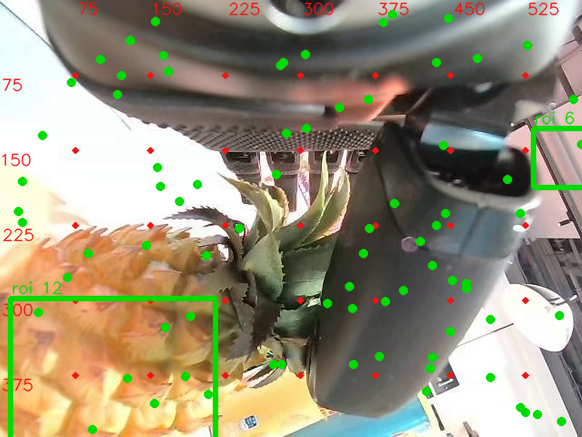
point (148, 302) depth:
8 centimeters
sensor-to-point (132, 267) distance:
8 centimeters
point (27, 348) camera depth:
7 centimeters
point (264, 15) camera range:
4 centimeters
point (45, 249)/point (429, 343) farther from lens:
point (45, 249)
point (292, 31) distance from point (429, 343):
7 centimeters
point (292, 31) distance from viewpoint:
4 centimeters
